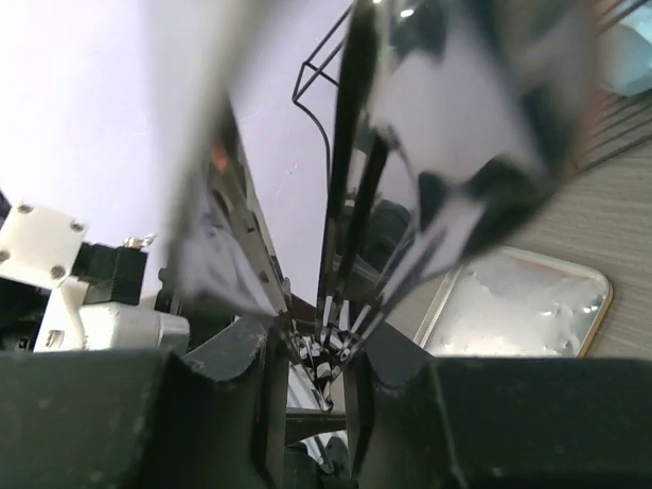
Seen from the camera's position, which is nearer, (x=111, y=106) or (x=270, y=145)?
(x=111, y=106)

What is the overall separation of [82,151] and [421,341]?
1.697 feet

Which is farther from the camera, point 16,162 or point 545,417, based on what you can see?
point 16,162

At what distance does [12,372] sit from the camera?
0.033 m

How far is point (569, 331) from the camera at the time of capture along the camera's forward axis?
0.362m

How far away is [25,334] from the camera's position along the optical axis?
17.0 cm

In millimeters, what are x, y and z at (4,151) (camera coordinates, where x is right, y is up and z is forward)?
(-416, 121, 531)

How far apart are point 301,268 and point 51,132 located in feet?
1.364

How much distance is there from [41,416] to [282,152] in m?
0.658

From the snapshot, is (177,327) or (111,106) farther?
(111,106)

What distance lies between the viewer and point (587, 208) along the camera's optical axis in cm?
39.8

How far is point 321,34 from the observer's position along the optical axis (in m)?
0.650

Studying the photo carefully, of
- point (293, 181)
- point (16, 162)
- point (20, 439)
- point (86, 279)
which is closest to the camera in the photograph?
point (20, 439)

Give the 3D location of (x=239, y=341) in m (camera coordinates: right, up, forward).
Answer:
(-0.019, -0.021, 0.091)

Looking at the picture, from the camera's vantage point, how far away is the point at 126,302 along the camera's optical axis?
0.111 m

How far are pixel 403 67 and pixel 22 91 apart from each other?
0.641 meters

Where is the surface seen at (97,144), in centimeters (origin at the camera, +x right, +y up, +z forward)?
(-31.6, 13.8, 56.8)

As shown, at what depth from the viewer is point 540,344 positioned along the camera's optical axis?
38.1 centimetres

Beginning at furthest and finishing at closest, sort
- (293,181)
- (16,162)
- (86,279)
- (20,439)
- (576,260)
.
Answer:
(293,181) > (16,162) > (576,260) > (86,279) > (20,439)

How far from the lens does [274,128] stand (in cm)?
65.5

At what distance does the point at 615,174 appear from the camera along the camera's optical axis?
38.9 cm

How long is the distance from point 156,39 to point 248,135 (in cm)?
17.7
